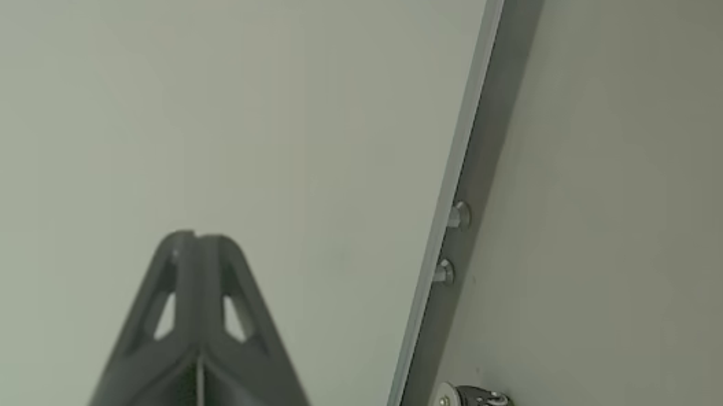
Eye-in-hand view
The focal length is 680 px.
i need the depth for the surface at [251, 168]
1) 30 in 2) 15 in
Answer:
1)
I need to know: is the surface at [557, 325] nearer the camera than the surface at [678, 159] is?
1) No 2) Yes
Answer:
1)
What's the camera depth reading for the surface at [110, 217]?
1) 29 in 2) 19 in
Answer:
1)
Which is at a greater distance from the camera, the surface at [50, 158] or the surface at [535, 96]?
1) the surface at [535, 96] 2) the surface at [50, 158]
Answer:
1)
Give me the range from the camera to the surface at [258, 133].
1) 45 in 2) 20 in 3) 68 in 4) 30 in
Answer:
4)
